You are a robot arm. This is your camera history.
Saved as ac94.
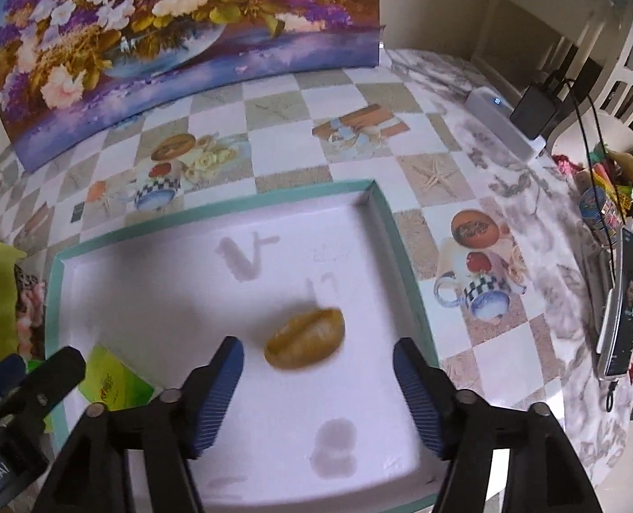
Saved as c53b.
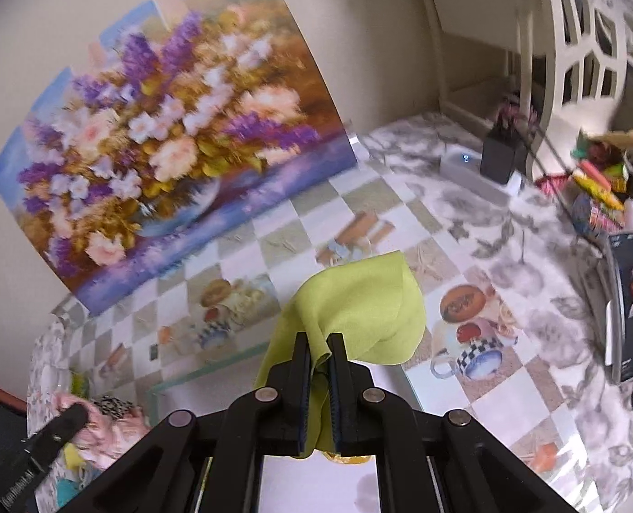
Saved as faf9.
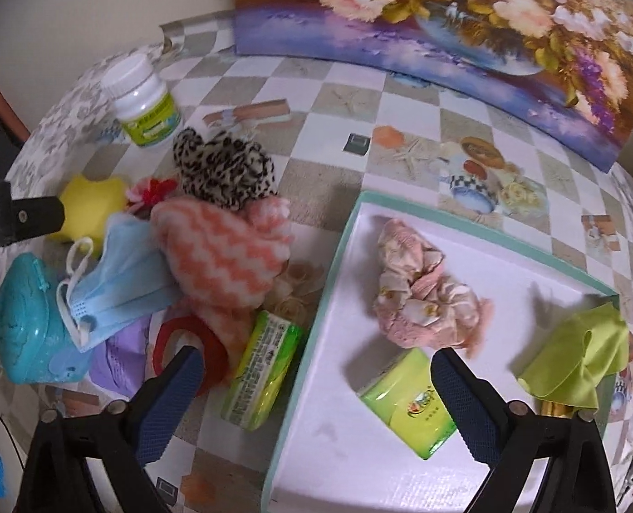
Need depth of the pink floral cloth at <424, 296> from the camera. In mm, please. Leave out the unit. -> 163
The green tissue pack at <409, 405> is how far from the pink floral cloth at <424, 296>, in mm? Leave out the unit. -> 68
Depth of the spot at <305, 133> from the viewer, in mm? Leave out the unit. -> 245
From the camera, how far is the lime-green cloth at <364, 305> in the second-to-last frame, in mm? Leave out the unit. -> 131
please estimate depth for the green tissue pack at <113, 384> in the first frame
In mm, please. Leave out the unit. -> 139
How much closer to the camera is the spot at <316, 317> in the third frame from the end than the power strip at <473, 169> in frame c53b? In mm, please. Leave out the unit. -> 164
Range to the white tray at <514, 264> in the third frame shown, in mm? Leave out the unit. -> 193
